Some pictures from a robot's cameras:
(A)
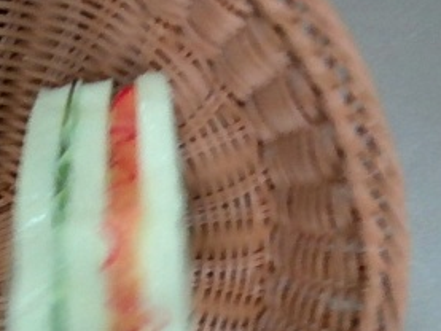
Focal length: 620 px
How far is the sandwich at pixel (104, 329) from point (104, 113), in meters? 0.072 metres
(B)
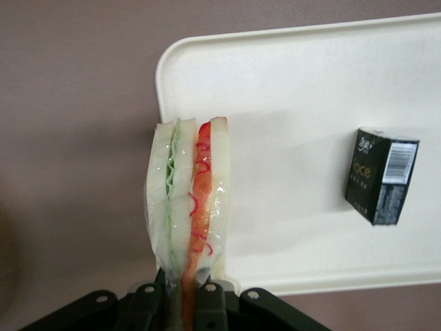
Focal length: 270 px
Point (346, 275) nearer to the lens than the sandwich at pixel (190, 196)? no
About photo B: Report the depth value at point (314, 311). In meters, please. 0.323 metres
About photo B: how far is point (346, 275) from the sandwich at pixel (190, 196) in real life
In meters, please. 0.260 metres
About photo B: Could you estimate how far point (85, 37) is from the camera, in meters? 0.233 metres
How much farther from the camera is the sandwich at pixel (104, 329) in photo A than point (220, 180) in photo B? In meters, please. 0.024 metres
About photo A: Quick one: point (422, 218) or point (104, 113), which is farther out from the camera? point (422, 218)
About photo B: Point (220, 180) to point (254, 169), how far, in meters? 0.137 metres
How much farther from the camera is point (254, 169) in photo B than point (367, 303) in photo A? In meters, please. 0.062 metres
